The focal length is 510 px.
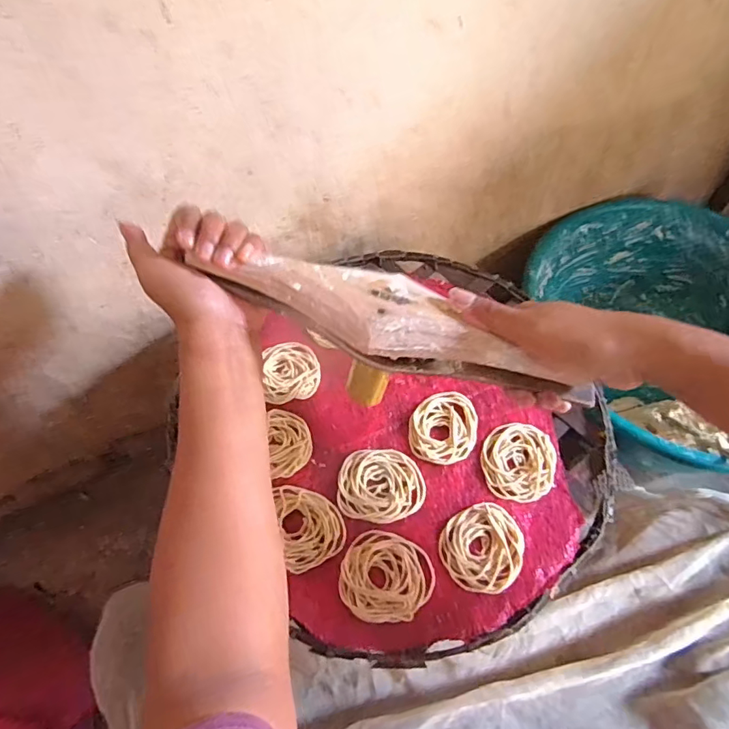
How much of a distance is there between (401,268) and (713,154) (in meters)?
0.656

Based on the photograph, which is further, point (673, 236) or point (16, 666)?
point (673, 236)

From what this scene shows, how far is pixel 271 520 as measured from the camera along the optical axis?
35.3 cm

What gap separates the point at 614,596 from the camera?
0.472 metres

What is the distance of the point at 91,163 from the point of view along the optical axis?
41.3cm

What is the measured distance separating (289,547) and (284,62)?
0.401 meters

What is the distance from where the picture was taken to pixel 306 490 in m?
0.462

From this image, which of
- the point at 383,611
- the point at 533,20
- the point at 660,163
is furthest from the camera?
the point at 660,163

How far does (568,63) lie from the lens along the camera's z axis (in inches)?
22.64

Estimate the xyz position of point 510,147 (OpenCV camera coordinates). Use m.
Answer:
(0.179, -0.267, 0.632)

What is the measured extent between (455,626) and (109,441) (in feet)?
1.747

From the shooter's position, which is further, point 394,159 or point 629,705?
point 394,159

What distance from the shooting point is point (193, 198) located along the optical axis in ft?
1.553

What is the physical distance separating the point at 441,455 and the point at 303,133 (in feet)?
1.077

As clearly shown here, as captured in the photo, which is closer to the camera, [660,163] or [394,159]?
[394,159]

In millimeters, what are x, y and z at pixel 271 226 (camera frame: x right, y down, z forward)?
(-99, -147, 548)

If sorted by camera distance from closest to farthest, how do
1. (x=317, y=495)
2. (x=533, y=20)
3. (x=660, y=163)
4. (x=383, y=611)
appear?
(x=383, y=611), (x=317, y=495), (x=533, y=20), (x=660, y=163)

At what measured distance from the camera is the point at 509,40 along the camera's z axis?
521 mm

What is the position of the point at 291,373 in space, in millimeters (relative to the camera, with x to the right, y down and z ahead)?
(-74, 9, 517)

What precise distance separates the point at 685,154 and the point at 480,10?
54.6 cm

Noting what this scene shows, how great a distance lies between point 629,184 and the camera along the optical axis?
0.827 meters

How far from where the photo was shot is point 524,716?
43.7 cm

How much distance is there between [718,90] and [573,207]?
25.1cm
